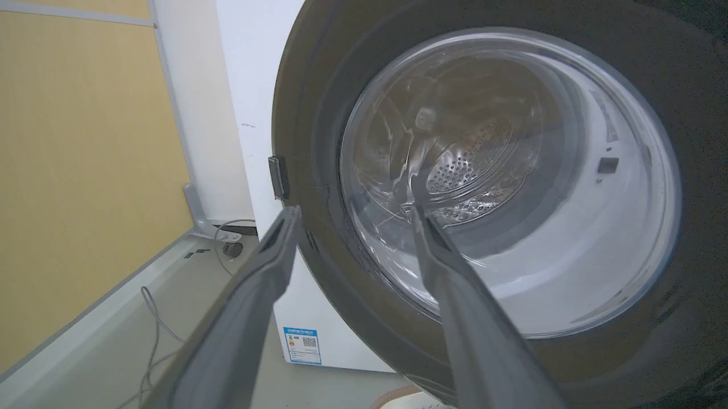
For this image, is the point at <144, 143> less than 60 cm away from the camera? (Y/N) N
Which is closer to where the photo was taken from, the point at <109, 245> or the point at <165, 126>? The point at <109, 245>
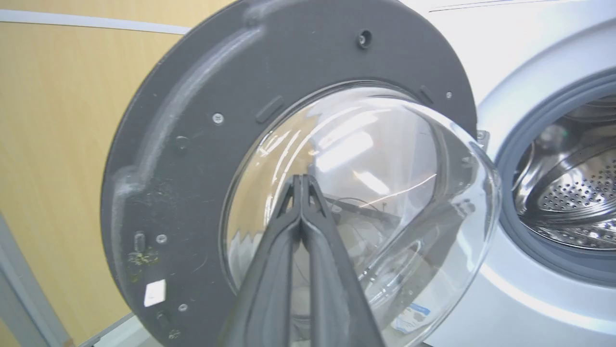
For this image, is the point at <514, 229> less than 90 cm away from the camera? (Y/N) Y
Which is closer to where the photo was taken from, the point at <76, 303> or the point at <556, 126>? The point at <556, 126>
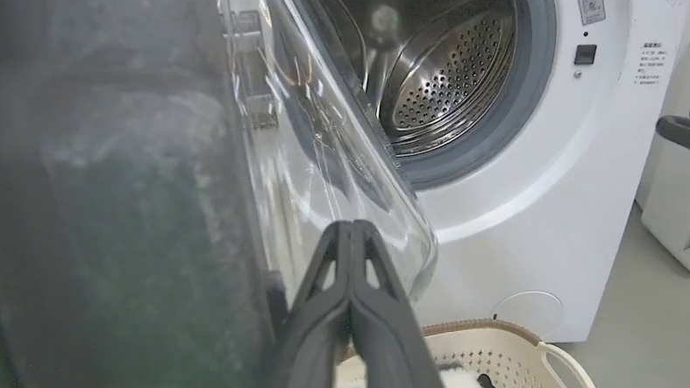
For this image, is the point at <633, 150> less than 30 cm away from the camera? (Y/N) N
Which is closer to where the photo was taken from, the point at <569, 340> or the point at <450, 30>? The point at <569, 340>
